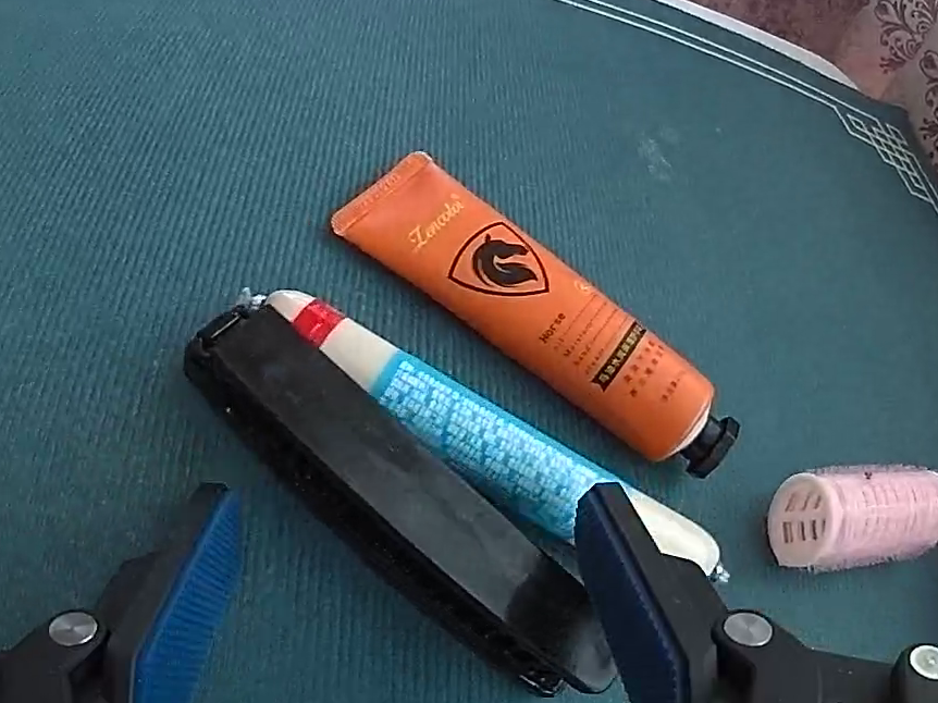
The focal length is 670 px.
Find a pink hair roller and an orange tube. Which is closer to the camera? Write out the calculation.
Pink hair roller: at (828, 519), depth ≈ 13.6 cm
Orange tube: at (417, 220), depth ≈ 16.7 cm
Comparison: 13.6 < 16.7
Closer to the camera: pink hair roller
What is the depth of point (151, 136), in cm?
17.6
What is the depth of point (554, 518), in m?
0.133
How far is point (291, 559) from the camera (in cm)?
12.5
